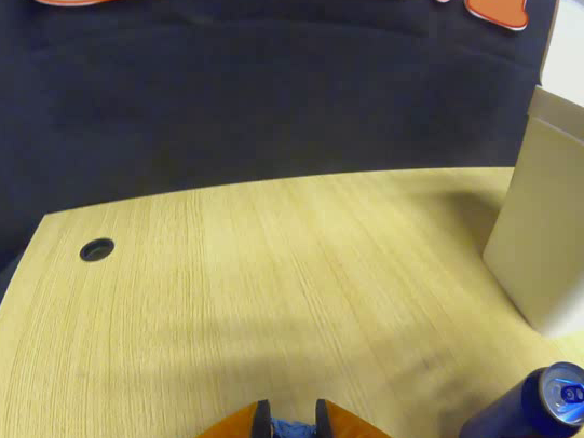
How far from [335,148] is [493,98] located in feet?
1.158

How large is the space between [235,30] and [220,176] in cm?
26.7

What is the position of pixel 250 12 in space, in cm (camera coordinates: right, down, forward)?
(-5.2, -30.9, 37.4)

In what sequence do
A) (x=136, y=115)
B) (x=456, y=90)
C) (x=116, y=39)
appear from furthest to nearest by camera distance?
1. (x=456, y=90)
2. (x=136, y=115)
3. (x=116, y=39)

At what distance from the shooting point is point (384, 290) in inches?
13.78

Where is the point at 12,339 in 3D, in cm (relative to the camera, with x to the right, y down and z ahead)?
(-30.3, 13.4, 25.9)

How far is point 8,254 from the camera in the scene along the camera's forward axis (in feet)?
1.504

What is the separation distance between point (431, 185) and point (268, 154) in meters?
0.299

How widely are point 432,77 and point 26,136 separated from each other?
2.104ft

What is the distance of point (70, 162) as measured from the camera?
0.444 m

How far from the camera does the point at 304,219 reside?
1.553 ft

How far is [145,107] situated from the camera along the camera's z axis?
431 mm

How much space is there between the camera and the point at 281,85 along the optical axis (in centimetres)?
47.0

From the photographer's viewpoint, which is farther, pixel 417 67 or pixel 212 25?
pixel 417 67

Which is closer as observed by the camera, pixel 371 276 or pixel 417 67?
pixel 371 276

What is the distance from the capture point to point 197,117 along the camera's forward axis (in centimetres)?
47.0

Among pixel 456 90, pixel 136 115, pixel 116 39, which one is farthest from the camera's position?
pixel 456 90

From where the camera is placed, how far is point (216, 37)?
38.9 cm

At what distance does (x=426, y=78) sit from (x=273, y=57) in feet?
0.857

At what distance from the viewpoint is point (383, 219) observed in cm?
48.0

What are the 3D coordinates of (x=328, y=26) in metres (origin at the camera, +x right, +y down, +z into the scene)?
(0.050, -0.309, 0.413)

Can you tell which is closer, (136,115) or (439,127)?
(136,115)

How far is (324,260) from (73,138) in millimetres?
404
